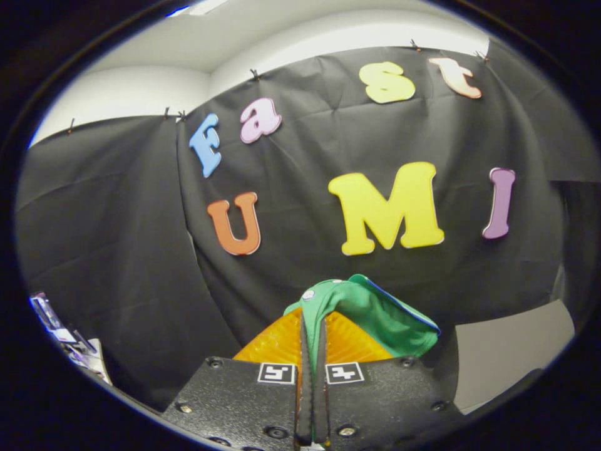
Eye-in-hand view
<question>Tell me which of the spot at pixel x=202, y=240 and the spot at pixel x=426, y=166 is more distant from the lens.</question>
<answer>The spot at pixel x=202, y=240.</answer>
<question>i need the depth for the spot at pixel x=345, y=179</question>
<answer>63.0 centimetres.</answer>
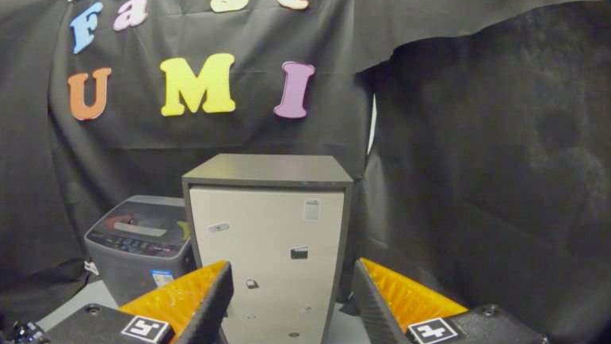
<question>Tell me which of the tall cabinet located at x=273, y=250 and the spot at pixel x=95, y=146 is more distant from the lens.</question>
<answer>The spot at pixel x=95, y=146.</answer>
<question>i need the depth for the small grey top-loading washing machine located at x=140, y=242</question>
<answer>59.3 centimetres.</answer>
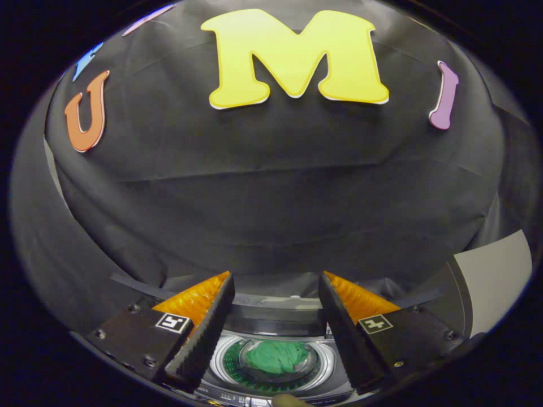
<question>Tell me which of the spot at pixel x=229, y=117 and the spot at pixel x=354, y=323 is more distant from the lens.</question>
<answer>The spot at pixel x=229, y=117.</answer>
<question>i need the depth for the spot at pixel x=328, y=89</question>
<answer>26.3 centimetres.</answer>
